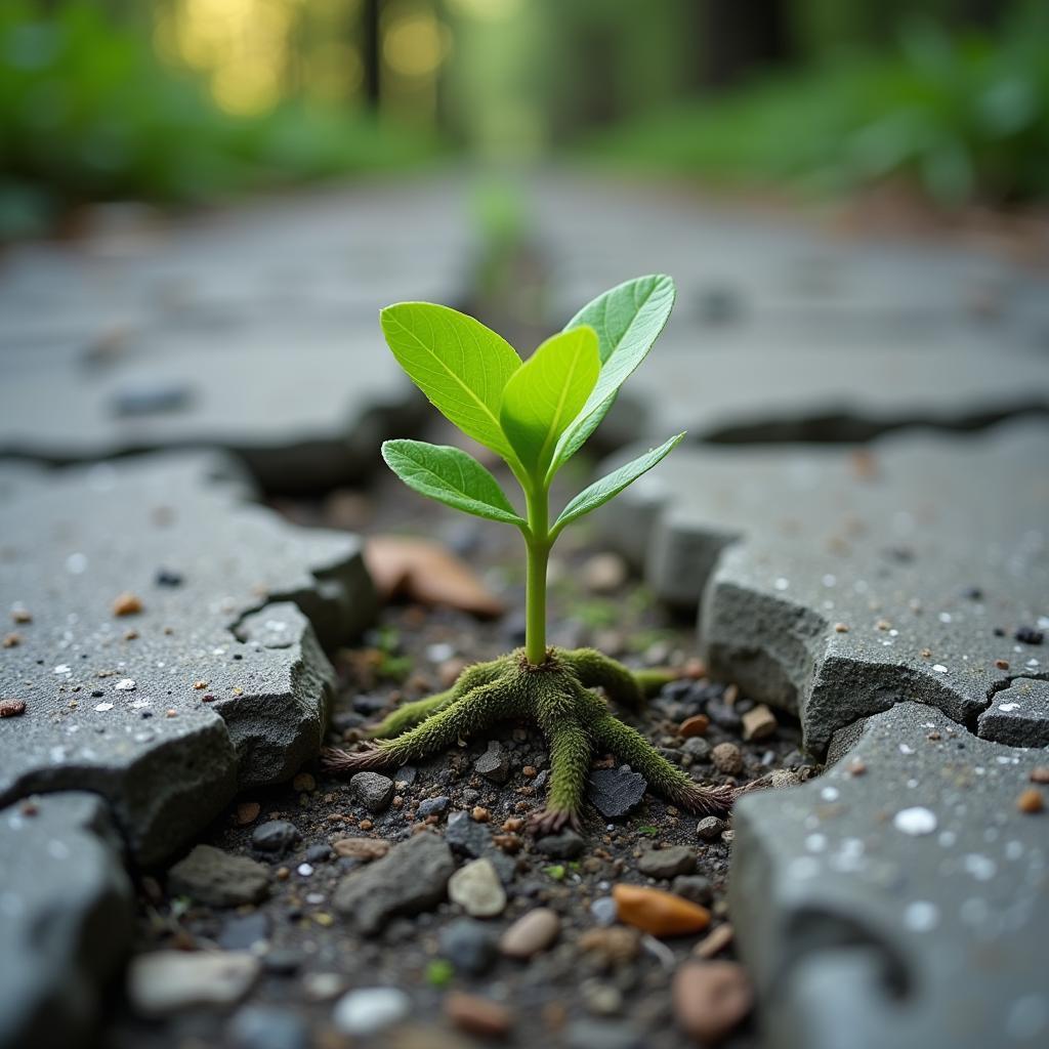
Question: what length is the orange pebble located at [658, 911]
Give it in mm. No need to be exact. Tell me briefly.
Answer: 17 mm, roughly.

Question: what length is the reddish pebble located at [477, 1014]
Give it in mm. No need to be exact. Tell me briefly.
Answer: 11 mm, roughly.

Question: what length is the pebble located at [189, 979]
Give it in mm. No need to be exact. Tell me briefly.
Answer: 21 mm, roughly.

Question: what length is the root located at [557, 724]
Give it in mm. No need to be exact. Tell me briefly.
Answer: 84 mm, roughly.

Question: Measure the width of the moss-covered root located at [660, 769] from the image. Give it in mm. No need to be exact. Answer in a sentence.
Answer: My estimate is 6 mm.

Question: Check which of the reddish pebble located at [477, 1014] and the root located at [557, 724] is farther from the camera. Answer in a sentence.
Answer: It's the root.

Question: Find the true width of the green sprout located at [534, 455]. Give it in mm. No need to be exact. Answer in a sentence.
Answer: I'd estimate 54 mm.

